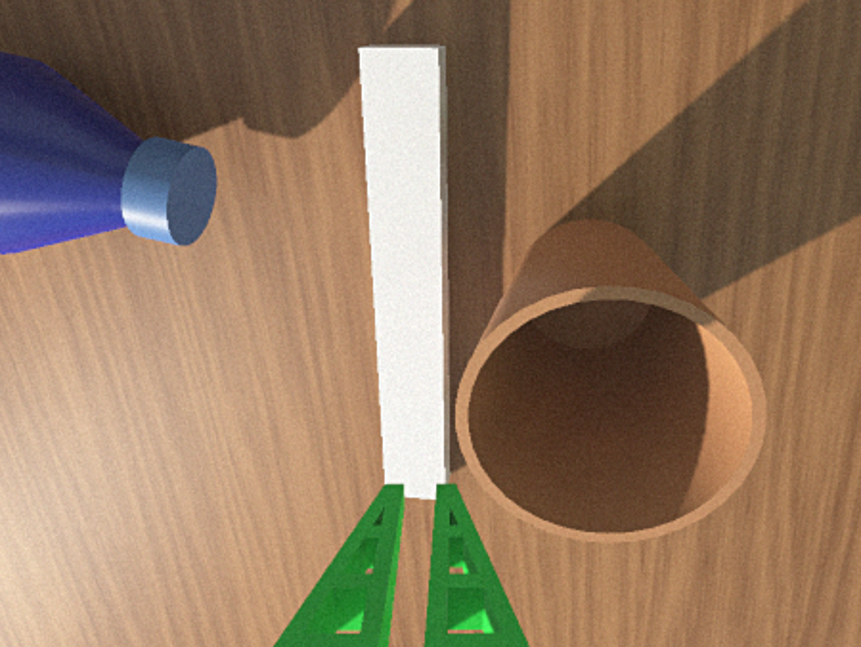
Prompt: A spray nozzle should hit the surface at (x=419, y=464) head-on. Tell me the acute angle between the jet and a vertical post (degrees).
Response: 0

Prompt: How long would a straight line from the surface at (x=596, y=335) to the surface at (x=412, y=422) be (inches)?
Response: 2.8

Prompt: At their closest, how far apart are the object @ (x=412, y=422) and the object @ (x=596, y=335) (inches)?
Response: 0.8

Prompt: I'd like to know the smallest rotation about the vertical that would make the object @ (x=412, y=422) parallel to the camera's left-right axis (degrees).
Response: 89

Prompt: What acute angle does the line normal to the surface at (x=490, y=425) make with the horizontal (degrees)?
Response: 8

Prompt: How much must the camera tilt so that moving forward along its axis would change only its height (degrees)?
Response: 28

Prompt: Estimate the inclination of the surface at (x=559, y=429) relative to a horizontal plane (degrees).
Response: 82

